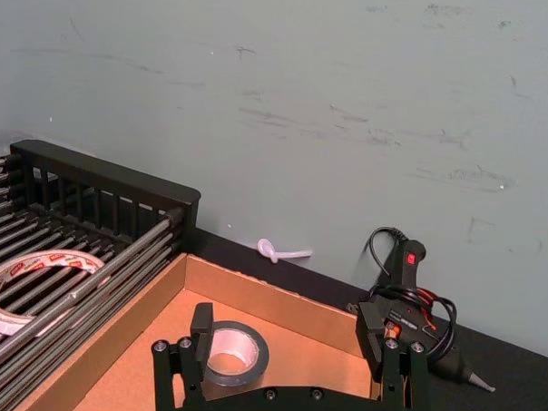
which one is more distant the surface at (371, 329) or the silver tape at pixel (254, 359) The silver tape at pixel (254, 359).
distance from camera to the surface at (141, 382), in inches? About 10.0 inches.
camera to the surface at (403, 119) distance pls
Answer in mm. About 337 millimeters.
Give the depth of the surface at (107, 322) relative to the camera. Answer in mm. About 249 millimeters.
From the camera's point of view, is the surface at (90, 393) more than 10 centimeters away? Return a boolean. True
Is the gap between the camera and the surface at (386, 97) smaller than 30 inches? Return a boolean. True
